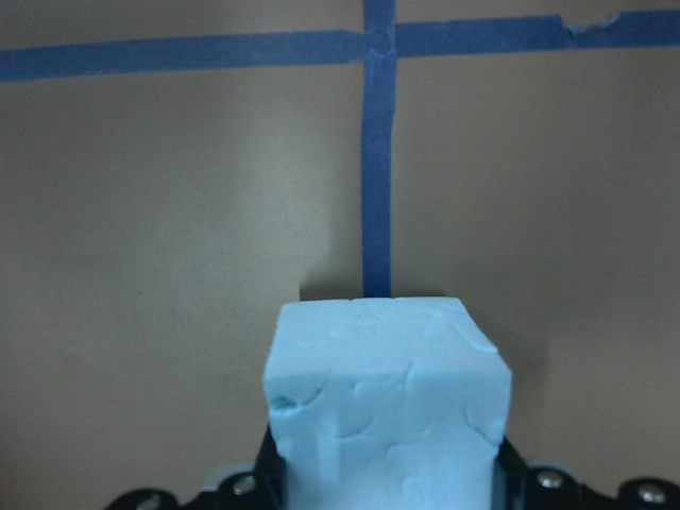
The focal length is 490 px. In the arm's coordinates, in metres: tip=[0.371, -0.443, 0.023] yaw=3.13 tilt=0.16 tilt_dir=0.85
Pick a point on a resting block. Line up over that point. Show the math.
Resting block: at (388, 390)
Going straight down, the gripper lands at: (381, 387)
Offset right in the image ≈ 0.004 m
Offset up in the image ≈ 0.035 m
Image right, in the arm's axes = (cos(yaw), sin(yaw)) = (cos(3.13), sin(3.13)) = (-1.000, 0.012)
Image up, in the arm's axes = (-sin(yaw), cos(yaw)) = (-0.012, -1.000)
Move = offset right * image right + offset up * image up = 0.004 * (-1.000, 0.012) + 0.035 * (-0.012, -1.000) = (-0.004, -0.035) m
Goal = tip + move = (0.371, -0.443) + (-0.004, -0.035) = (0.367, -0.478) m
Distance to move = sqrt((-0.004)^2 + (-0.035)^2) = 0.035 m
Lined up to begin with (within 0.02 m)? 0.035 >= 0.02, so no
